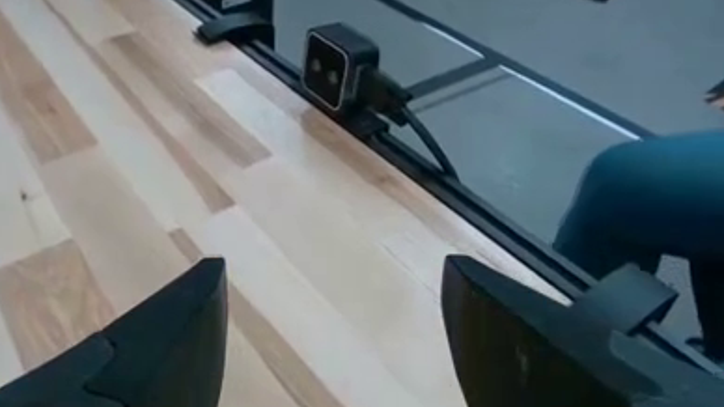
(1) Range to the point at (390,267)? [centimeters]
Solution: 32.6cm
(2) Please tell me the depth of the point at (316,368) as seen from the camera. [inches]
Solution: 10.8in
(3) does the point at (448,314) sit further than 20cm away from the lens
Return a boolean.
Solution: false
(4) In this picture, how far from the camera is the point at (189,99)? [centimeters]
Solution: 43.0cm
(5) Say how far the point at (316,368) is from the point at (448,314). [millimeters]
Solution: 181mm
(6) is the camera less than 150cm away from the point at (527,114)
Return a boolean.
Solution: false
